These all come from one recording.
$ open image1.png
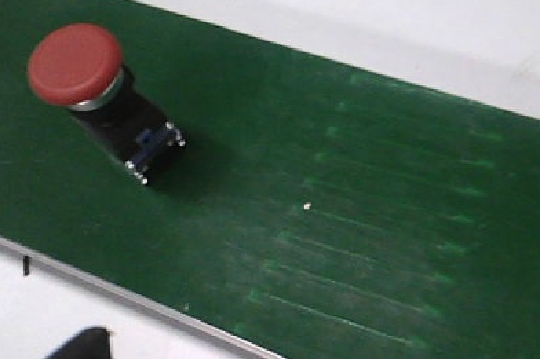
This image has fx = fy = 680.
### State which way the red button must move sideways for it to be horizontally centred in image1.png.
right

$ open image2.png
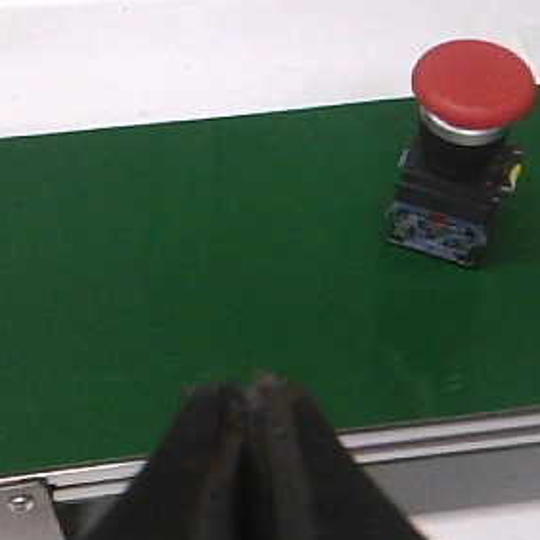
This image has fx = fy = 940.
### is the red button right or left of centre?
right

